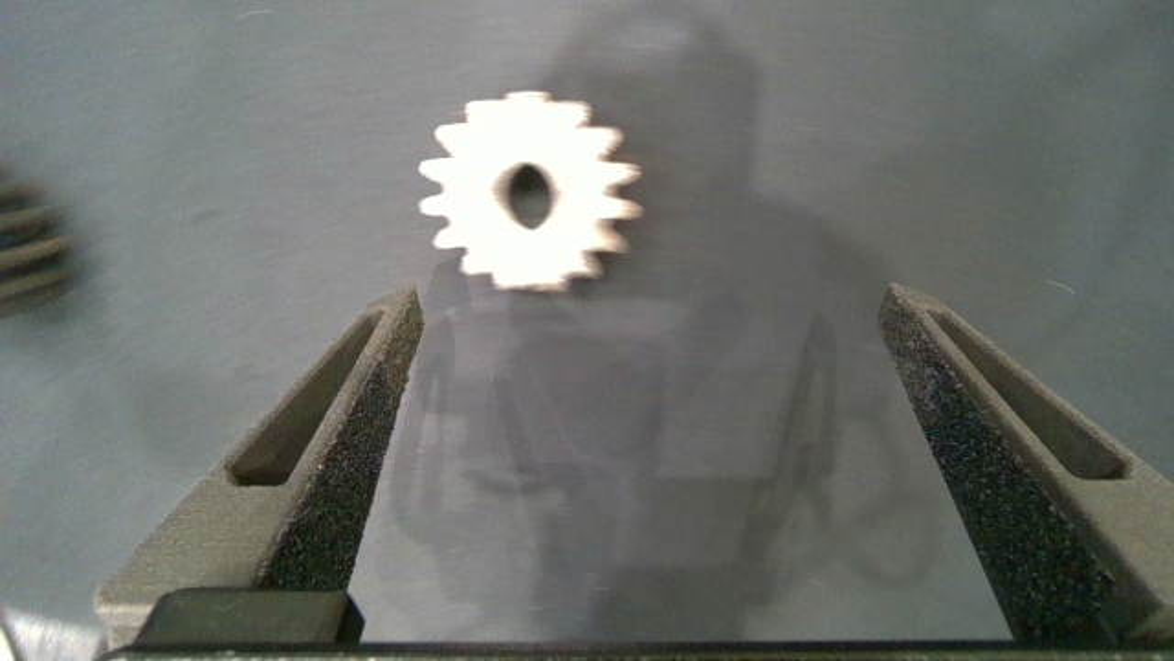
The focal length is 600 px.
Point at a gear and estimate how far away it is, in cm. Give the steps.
Location: (523, 134)
Edge pixels: (531, 92), (531, 289)
Apparent span = 289 - 92 = 197 px
Physical span: about 4.2 cm
Distance = focal length * physical span / apparent span = 600 * 4.2 / 197 = 12.8 cm
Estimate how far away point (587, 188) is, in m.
0.128
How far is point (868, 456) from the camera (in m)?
0.173
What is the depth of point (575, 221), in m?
0.131
